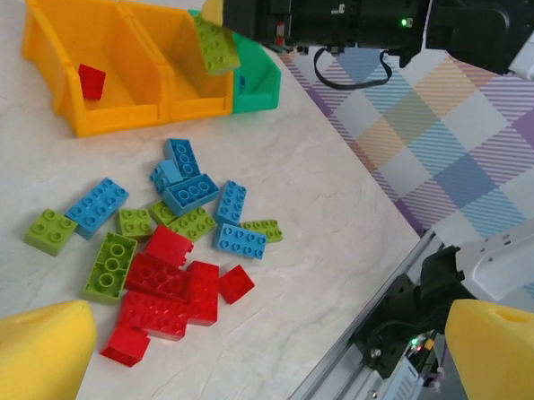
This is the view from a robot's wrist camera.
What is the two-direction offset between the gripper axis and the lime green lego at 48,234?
201 mm left, 108 mm down.
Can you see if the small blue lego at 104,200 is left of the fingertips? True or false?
True.
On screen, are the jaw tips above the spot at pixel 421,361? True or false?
True.
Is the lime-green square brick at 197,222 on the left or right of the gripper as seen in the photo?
Left.
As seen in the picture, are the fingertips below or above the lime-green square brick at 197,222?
Below.
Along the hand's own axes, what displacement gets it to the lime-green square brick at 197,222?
86 mm left, 158 mm down, 302 mm forward.
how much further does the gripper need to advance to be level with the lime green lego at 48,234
201 mm.
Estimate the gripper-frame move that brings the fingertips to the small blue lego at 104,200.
172 mm left, 104 mm down, 258 mm forward.
